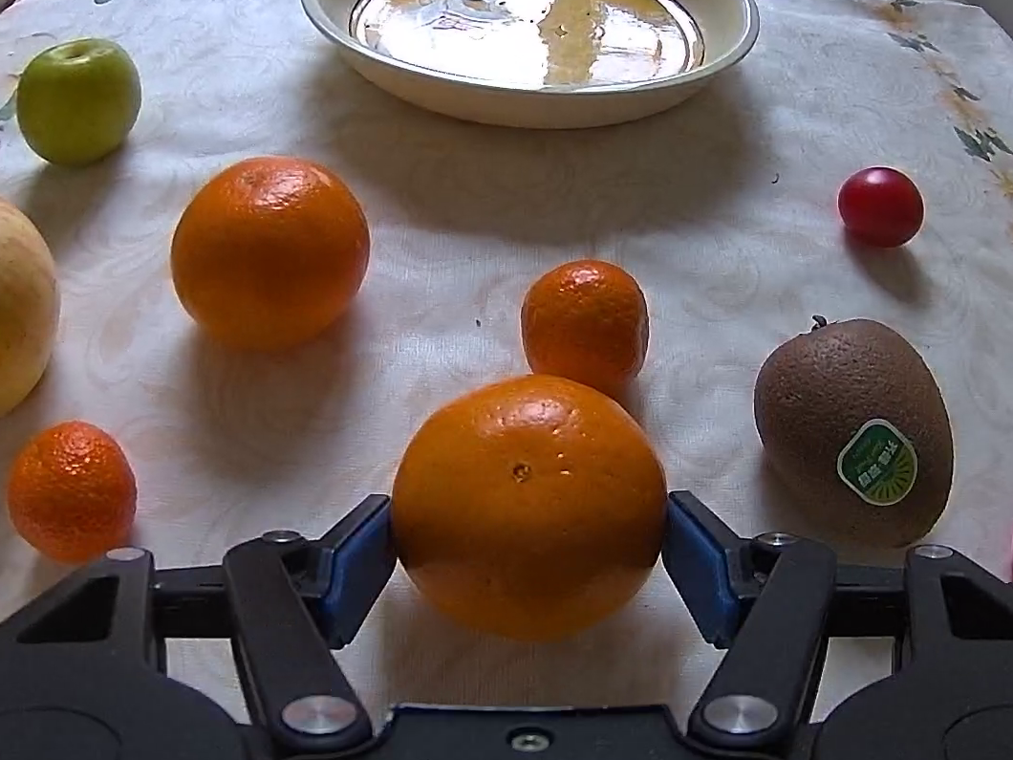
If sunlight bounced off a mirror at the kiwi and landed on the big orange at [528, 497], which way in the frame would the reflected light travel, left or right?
Left.

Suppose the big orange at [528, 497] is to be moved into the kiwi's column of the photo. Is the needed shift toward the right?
Yes.

